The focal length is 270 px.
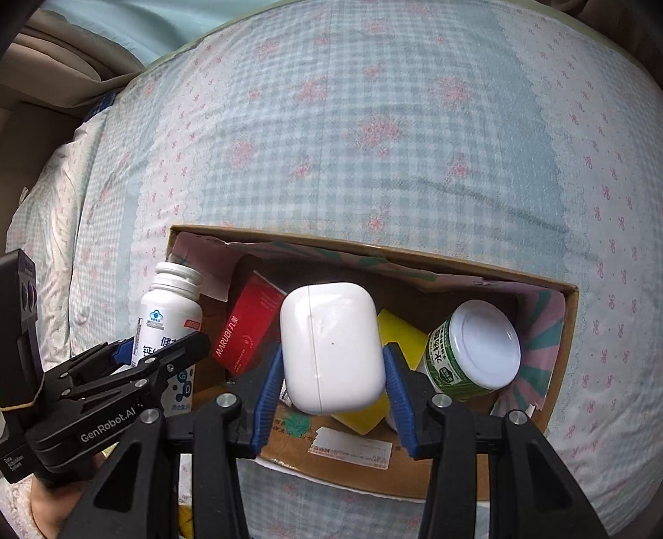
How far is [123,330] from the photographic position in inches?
14.22

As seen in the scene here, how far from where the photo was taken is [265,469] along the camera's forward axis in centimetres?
25.9

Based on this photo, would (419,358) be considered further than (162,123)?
No

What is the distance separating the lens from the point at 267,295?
0.229 metres

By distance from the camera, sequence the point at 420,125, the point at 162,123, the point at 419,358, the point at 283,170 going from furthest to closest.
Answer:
the point at 162,123 → the point at 283,170 → the point at 420,125 → the point at 419,358

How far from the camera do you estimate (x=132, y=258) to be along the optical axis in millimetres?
359

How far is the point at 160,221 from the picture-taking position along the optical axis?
33.9 cm

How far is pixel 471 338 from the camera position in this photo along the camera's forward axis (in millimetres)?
154

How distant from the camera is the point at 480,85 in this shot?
0.704 feet

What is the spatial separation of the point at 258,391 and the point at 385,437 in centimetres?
17.2

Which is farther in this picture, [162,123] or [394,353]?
[162,123]

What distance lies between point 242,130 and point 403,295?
0.285m

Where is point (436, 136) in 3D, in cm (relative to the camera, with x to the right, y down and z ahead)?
(10.5, -13.6, 23.0)

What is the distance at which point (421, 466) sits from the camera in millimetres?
158

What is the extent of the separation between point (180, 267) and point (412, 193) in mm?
211

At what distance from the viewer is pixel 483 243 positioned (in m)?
0.216

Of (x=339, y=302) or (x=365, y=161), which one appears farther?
(x=365, y=161)

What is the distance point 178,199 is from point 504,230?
0.407 metres

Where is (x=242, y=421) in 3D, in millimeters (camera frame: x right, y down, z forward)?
(-26, 44, 65)

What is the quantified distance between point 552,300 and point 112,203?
0.691 m

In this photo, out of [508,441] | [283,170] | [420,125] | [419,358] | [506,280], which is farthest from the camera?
[283,170]

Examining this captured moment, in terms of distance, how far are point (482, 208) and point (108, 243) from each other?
624mm

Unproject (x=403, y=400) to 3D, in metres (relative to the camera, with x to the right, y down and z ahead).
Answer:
(0.023, 0.041, 0.074)
